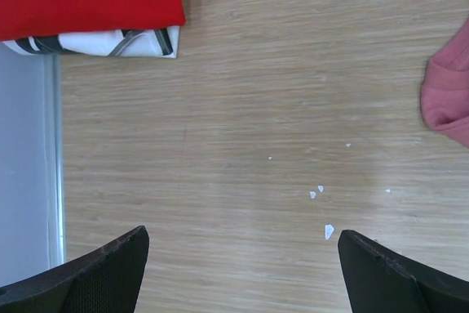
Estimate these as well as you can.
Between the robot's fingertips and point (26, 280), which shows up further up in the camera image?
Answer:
the robot's fingertips
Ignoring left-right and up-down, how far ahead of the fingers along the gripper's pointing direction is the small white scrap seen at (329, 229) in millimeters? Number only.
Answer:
105
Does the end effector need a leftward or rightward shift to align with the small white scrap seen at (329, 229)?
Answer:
right
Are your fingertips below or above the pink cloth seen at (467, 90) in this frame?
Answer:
below
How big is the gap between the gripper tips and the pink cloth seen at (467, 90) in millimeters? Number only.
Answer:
259
